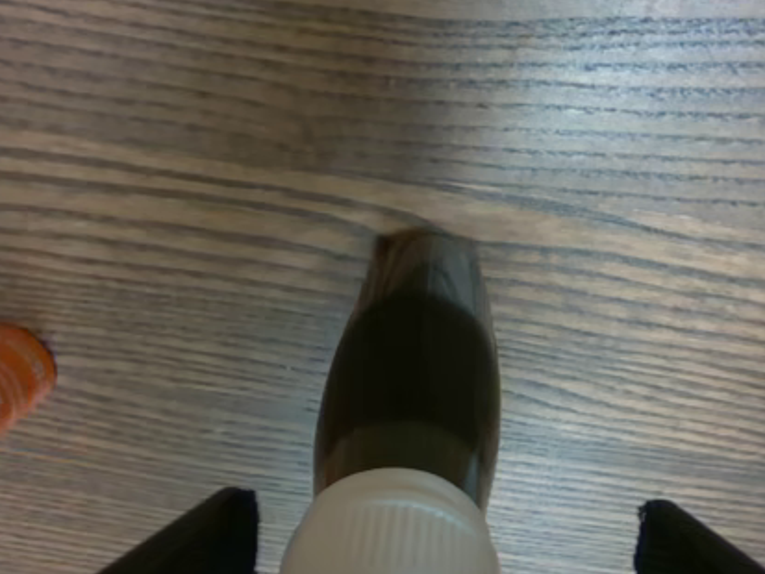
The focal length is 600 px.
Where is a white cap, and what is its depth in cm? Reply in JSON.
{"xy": [391, 565], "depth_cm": 6.6}
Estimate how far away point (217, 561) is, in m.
0.081
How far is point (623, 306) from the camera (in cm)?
17.0
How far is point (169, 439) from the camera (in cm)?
18.9
